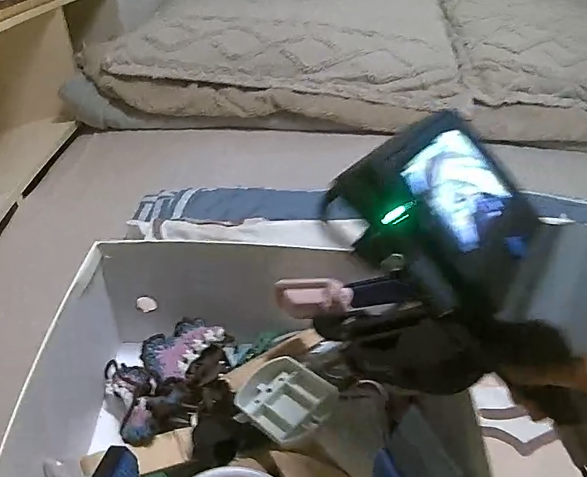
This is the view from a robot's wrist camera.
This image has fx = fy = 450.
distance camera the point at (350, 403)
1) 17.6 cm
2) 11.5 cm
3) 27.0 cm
3)
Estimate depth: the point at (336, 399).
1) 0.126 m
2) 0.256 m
2)
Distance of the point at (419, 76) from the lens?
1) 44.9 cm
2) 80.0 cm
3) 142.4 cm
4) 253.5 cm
2)
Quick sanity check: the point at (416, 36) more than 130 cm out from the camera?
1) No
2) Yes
1)
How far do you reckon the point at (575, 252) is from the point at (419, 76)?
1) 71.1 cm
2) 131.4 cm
1)
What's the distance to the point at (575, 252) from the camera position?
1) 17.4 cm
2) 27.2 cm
1)
